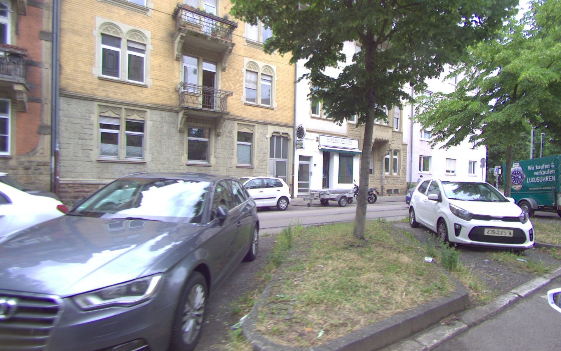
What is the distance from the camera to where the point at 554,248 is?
5.87 m

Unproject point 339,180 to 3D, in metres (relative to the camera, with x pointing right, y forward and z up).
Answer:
(4.04, 20.41, -0.18)

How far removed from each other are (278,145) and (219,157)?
4.05 m

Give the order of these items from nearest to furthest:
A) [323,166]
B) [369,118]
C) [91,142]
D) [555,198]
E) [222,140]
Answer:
[369,118] → [555,198] → [91,142] → [222,140] → [323,166]

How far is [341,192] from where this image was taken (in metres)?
14.9

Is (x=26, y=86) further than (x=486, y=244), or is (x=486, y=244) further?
(x=26, y=86)

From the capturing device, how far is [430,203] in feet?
23.1

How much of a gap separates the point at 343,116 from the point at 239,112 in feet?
37.7

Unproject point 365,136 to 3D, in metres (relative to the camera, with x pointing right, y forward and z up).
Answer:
(1.54, 5.37, 0.73)

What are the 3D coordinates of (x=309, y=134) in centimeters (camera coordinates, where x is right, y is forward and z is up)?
(179, 1894, 273)

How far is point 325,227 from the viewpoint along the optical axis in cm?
704

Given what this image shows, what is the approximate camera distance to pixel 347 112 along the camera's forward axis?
543 centimetres

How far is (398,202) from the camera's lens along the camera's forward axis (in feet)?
55.3

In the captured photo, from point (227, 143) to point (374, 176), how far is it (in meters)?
12.4

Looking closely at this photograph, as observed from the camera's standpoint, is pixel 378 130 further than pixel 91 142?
Yes

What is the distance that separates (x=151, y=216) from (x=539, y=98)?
10.8 m

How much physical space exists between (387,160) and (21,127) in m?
22.6

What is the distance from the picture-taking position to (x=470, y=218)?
19.0ft

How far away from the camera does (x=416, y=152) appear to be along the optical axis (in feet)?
84.3

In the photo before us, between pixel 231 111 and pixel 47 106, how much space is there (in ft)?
26.0

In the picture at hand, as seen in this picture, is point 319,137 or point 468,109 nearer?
point 468,109

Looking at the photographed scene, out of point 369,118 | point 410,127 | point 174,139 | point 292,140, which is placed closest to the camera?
point 369,118

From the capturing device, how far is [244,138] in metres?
17.9
